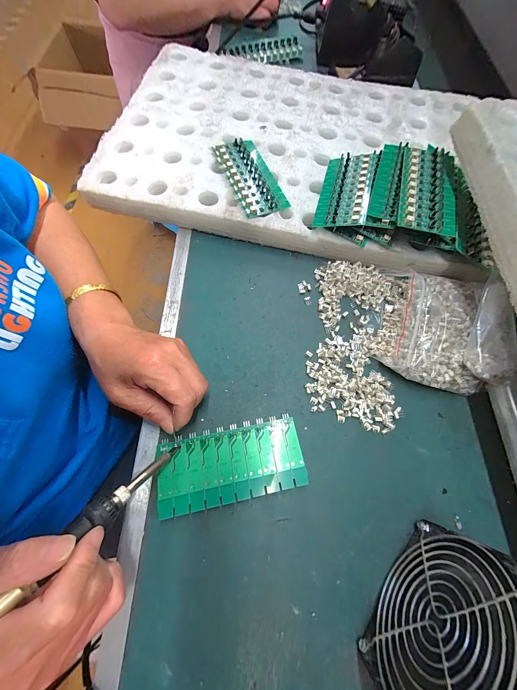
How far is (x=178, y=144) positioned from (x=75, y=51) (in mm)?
1761

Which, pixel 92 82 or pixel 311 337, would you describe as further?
pixel 92 82

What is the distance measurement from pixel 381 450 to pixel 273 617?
17.4 cm

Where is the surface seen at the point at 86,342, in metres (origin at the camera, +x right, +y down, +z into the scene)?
(-0.158, -0.002, 0.229)

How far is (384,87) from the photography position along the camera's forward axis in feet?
1.451

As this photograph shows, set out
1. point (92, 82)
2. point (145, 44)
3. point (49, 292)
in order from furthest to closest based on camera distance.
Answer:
point (92, 82)
point (145, 44)
point (49, 292)

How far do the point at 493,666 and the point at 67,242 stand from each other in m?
0.459

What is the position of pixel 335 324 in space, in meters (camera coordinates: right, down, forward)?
(0.096, -0.026, 0.308)

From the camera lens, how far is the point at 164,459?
0.754 feet

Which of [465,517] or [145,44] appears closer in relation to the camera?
[465,517]

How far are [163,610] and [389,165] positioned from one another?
0.540 m

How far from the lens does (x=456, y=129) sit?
0.300 meters

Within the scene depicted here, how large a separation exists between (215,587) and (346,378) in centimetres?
22.7

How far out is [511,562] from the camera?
16.0cm

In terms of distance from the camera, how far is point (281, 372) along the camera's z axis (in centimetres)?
28.8

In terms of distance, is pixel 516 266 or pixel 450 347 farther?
pixel 450 347

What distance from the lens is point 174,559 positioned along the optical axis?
221mm

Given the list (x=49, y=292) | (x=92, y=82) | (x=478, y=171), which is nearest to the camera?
(x=49, y=292)

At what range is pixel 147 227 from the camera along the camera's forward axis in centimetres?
131.3

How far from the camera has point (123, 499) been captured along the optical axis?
0.641 feet

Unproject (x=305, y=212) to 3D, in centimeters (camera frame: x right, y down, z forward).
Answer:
(6.2, -17.7, 33.2)

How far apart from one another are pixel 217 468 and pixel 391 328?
256mm

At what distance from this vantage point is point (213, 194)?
33.6 centimetres
